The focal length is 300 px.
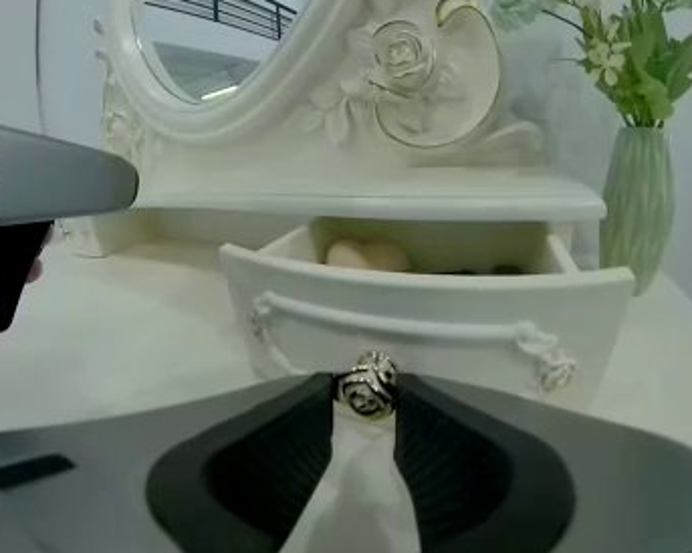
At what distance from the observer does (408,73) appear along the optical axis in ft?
0.660

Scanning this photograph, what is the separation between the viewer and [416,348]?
4.42 inches

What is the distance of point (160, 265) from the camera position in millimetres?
350

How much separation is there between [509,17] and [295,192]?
16.8 cm

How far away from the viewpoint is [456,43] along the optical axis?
192 mm

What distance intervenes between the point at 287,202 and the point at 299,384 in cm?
10.7

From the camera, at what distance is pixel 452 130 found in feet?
0.732

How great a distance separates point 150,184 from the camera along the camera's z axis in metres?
0.435

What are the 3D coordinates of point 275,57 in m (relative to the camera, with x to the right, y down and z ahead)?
(-0.074, -0.213, 0.249)

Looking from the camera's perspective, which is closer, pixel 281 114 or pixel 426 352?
pixel 426 352

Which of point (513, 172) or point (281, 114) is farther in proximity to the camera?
point (281, 114)

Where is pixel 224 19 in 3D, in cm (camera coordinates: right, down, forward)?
(-175.3, -344.5, 312.5)

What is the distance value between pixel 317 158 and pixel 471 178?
0.556ft

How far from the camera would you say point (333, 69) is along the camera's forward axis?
0.810 ft

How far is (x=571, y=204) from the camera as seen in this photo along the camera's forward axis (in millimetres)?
113

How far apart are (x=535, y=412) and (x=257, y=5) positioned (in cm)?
520.0

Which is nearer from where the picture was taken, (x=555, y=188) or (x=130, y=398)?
(x=555, y=188)

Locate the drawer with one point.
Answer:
(420, 301)
